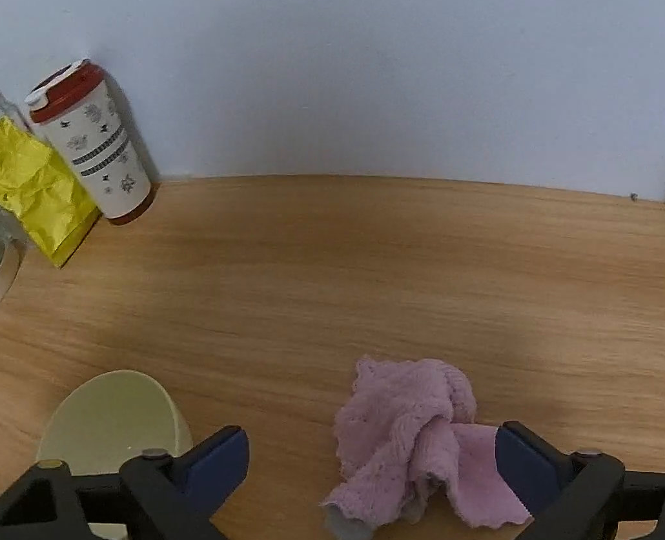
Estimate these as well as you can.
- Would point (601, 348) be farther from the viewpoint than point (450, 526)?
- Yes
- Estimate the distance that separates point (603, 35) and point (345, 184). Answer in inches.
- 10.5 inches
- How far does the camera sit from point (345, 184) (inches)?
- 18.1 inches
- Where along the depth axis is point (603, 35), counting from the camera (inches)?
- 10.9 inches
